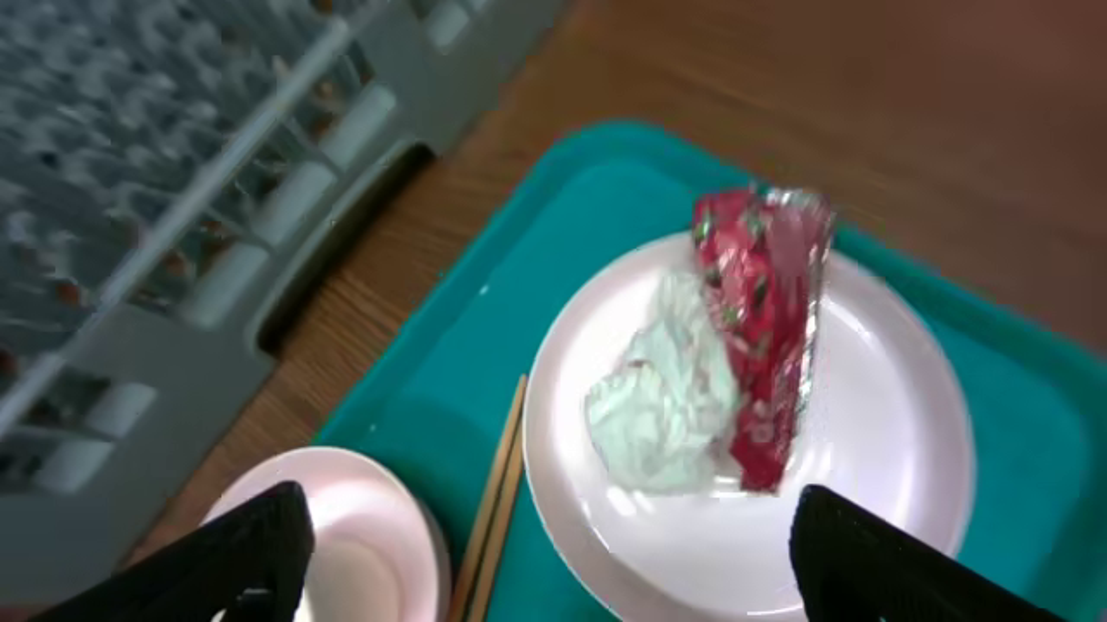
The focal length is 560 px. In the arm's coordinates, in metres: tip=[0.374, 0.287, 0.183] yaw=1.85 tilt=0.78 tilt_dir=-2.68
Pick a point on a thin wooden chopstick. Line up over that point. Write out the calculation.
Thin wooden chopstick: pixel (490, 500)
Where the gripper would land: (614, 510)
Error right in the image ≈ -0.059 m
Error up in the image ≈ 0.003 m
Image right, in the arm's axes = (cos(yaw), sin(yaw)) = (cos(1.85), sin(1.85)) = (-0.276, 0.961)
Image up, in the arm's axes = (-sin(yaw), cos(yaw)) = (-0.961, -0.276)
Move = error right · image right + error up · image up = -0.059 · (-0.276, 0.961) + 0.003 · (-0.961, -0.276) = (0.013, -0.058) m
Target = tip + move = (0.374, 0.287) + (0.013, -0.058) = (0.387, 0.229) m
Length of the move = √(0.013² + (-0.058)²) = 0.059 m
Lined up before moving (within 0.02 m)? 0.059 ≥ 0.02, so no
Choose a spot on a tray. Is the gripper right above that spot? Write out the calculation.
Tray: pixel (606, 196)
Where the gripper would land: (614, 510)
Error right in the image ≈ -0.001 m
Error up in the image ≈ 0.168 m
Image right, in the arm's axes = (cos(yaw), sin(yaw)) = (cos(1.85), sin(1.85)) = (-0.276, 0.961)
Image up, in the arm's axes = (-sin(yaw), cos(yaw)) = (-0.961, -0.276)
Move = error right · image right + error up · image up = -0.001 · (-0.276, 0.961) + 0.168 · (-0.961, -0.276) = (-0.161, -0.047) m
Target = tip + move = (0.374, 0.287) + (-0.161, -0.047) = (0.213, 0.240) m
Length of the move = √((-0.161)² + (-0.047)²) = 0.168 m
Lined up (within 0.02 m)? 0.168 ≥ 0.02, so no
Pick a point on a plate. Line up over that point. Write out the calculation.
Plate: pixel (678, 558)
Where the gripper would land: (614, 510)
Error right in the image ≈ 0.027 m
Error up in the image ≈ -0.020 m
Image right, in the arm's axes = (cos(yaw), sin(yaw)) = (cos(1.85), sin(1.85)) = (-0.276, 0.961)
Image up, in the arm's axes = (-sin(yaw), cos(yaw)) = (-0.961, -0.276)
Move = error right · image right + error up · image up = 0.027 · (-0.276, 0.961) + (-0.020) · (-0.961, -0.276) = (0.012, 0.031) m
Target = tip + move = (0.374, 0.287) + (0.012, 0.031) = (0.386, 0.318) m
Length of the move = √(0.012² + 0.031²) = 0.033 m
Lined up before moving (within 0.02 m)? 0.033 ≥ 0.02, so no
